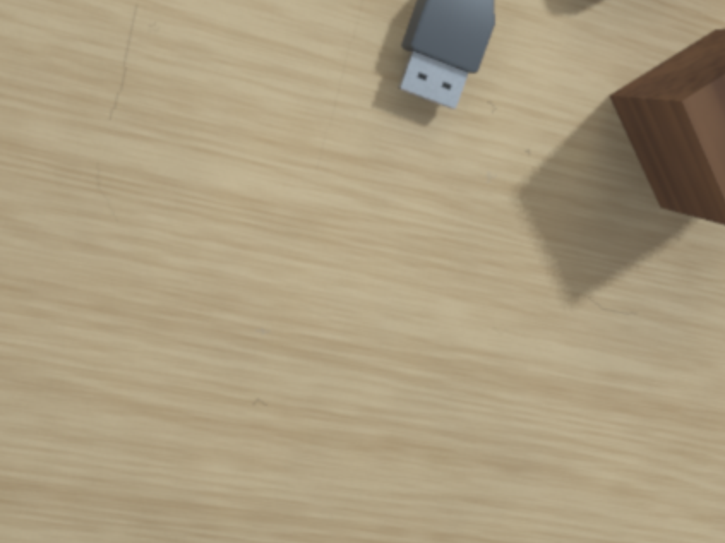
<question>Depth to the plug at (446,40), please. In inches, please. Roughly is fine. Digits only.</question>
<answer>9</answer>
<question>distance camera the spot at pixel (19,514)
In inches, please. Roughly is fine. Digits only.</question>
<answer>9</answer>
<question>Where along the depth axis is the spot at pixel (477,441), counting from the camera (inches)? Roughly is fine. Digits only.</question>
<answer>10</answer>
<question>In terms of depth, which comes first from the camera: the spot at pixel (621,194) or the spot at pixel (19,230)?</question>
<answer>spot at pixel (19,230)</answer>
<question>So how far is the spot at pixel (76,302) from the plug at (446,40) (inches)? Roughly is fine. Digits only.</question>
<answer>4</answer>
<question>Would you say the spot at pixel (564,7) lies more than 6 in from where the camera is?</question>
<answer>Yes</answer>
<question>What's the camera depth reading for the spot at pixel (350,408) (inches)? Roughly is fine. Digits only.</question>
<answer>10</answer>
